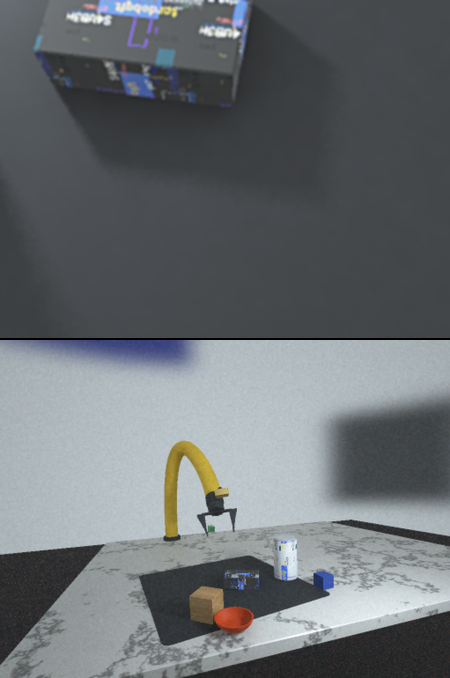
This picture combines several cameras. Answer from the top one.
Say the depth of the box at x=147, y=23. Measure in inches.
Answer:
10 in
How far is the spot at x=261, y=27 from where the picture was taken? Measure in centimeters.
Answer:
29 cm
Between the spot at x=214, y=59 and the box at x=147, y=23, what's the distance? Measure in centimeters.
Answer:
4 cm
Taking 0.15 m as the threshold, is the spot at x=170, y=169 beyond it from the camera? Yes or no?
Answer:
yes
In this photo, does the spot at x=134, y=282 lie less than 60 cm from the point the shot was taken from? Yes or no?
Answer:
yes
